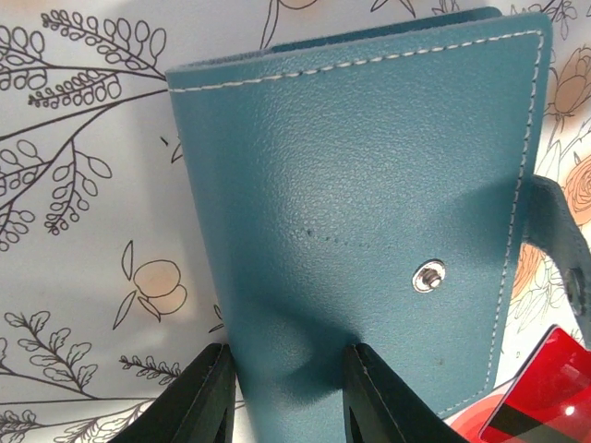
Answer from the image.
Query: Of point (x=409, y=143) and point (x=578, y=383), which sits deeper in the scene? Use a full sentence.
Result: From the camera's viewpoint, the farther of point (x=409, y=143) and point (x=578, y=383) is point (x=578, y=383).
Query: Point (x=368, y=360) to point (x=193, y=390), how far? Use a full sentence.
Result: Point (x=368, y=360) and point (x=193, y=390) are 1.4 inches apart.
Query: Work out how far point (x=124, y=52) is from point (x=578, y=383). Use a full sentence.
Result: Point (x=578, y=383) lies at a distance from point (x=124, y=52) of about 8.5 inches.
